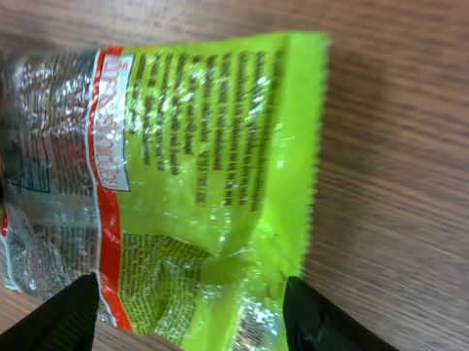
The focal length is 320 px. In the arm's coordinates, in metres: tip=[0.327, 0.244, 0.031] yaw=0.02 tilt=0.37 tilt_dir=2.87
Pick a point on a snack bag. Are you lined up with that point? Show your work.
Snack bag: at (147, 141)
Where the gripper would land: (213, 249)
Offset right in the image ≈ -0.023 m
Offset up in the image ≈ 0.039 m
Image right, in the arm's axes = (cos(yaw), sin(yaw)) = (cos(0.02), sin(0.02)) = (1.000, 0.020)
Image up, in the arm's axes = (-sin(yaw), cos(yaw)) = (-0.020, 1.000)
Move = offset right × image right + offset up × image up = -0.023 × (1.000, 0.020) + 0.039 × (-0.020, 1.000) = (-0.024, 0.039) m
New position = tip + move = (0.327, 0.244) + (-0.024, 0.039) = (0.303, 0.283) m
Distance to move = √((-0.024)² + 0.039²) = 0.046 m
Lined up (within 0.02 m)? 0.046 ≥ 0.02, so no
